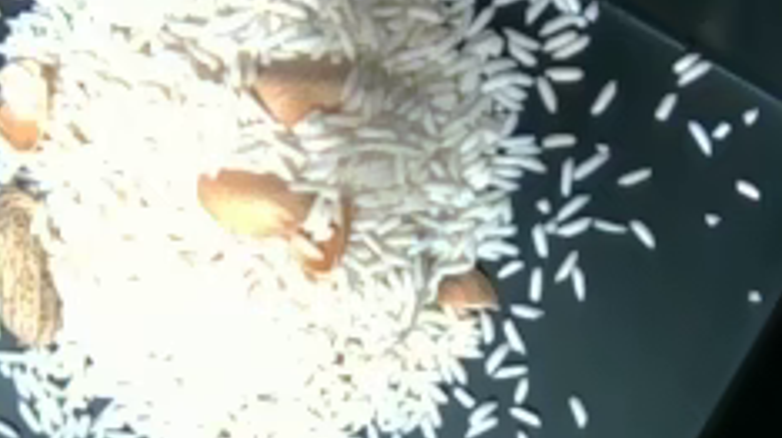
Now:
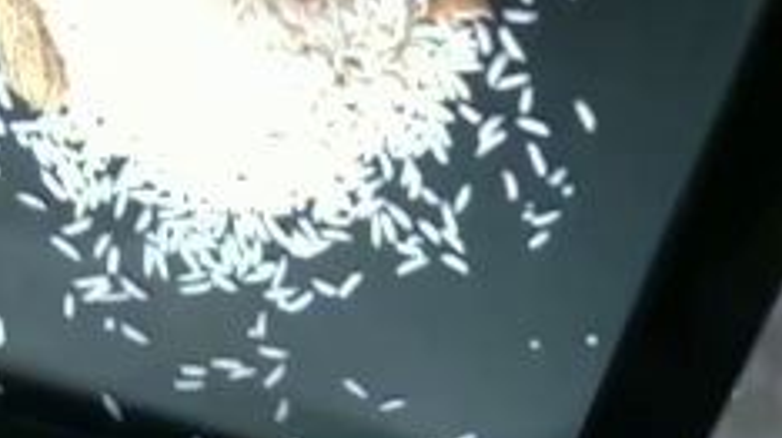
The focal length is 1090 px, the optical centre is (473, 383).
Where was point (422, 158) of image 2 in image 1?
[410, 435]
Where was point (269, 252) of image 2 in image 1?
out of view
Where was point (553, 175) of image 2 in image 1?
out of view
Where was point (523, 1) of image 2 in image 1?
[530, 298]
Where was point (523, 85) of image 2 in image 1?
[520, 376]
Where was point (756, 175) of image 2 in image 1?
out of view
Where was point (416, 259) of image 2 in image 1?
out of view
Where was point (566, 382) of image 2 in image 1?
out of view
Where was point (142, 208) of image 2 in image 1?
out of view
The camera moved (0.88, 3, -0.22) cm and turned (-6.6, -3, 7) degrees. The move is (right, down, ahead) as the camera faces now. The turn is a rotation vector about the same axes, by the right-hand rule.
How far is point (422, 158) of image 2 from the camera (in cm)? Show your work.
Same point in image 1: (410, 435)
Lens distortion: small
Without the rotation = (410, 435) rotated by (6.6, 3, -7) degrees = (466, 313)
Disparity in y = 313 − 158 = 155 px
Pixels from centre = 313 − 383 = -70 px
Depth = (focal length × move down − pixels from centre × move ahead) ÷ disparity = (1090 × 3 − (-70) × (-0.22)) ÷ 155 = (3270 − 15.4) ÷ 155 = 3254.6 ÷ 155 = 21.0 cm
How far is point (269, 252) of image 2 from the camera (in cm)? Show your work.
Same point in image 1: out of view, so can't triangulate
Depth by eye ≈ 21.6 cm
